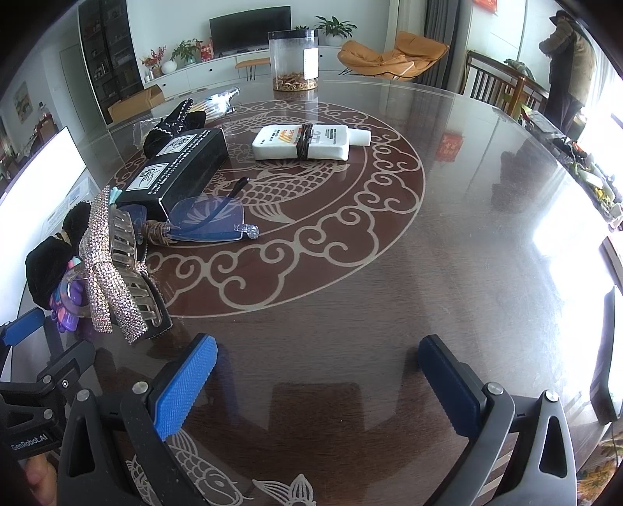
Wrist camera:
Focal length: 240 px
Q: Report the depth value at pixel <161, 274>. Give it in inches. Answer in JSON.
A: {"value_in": 6}
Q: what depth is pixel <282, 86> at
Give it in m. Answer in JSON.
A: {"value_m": 0.33}
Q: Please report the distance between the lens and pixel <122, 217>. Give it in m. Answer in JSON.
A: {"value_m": 0.11}
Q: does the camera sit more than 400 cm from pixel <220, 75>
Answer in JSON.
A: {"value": false}
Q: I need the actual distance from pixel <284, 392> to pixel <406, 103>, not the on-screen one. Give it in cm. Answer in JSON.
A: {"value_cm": 44}
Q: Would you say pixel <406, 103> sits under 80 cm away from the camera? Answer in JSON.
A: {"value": true}
